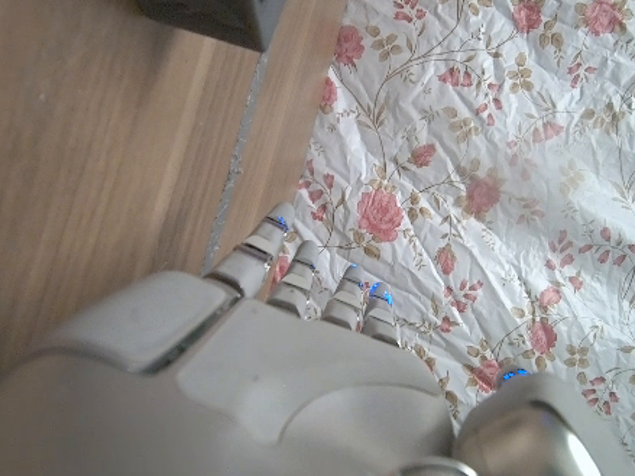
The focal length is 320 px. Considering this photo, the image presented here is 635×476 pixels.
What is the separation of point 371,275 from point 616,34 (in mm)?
541

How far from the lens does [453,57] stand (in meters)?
0.513

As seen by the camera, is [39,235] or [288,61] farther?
[288,61]

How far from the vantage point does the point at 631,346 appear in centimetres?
47.1

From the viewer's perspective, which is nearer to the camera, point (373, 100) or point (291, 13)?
point (291, 13)

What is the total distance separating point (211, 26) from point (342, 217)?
403 mm

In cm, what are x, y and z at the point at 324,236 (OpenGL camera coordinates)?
(1.5, 0.2, -53.7)

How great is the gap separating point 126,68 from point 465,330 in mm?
518

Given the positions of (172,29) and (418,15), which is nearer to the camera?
(172,29)

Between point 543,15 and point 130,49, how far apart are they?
0.622 metres

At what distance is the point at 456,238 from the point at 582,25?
0.379 meters

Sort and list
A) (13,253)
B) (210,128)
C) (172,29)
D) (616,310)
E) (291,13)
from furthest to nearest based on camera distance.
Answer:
(616,310) > (291,13) > (210,128) > (172,29) > (13,253)

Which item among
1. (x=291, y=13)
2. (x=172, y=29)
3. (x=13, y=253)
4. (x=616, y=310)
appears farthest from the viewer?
(x=616, y=310)

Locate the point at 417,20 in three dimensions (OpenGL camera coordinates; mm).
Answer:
(167, 331, -525)

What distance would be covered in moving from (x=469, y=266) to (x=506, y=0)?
40.8cm

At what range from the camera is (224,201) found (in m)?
0.283

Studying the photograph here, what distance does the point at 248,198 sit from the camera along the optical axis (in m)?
0.332

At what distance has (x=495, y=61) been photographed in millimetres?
505

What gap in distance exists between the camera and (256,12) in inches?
5.14

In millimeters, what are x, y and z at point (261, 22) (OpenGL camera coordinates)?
(-21, 79, -136)

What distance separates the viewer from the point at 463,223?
20.33 inches

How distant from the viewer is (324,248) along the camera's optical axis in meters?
0.536

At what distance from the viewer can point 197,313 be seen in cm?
7.5
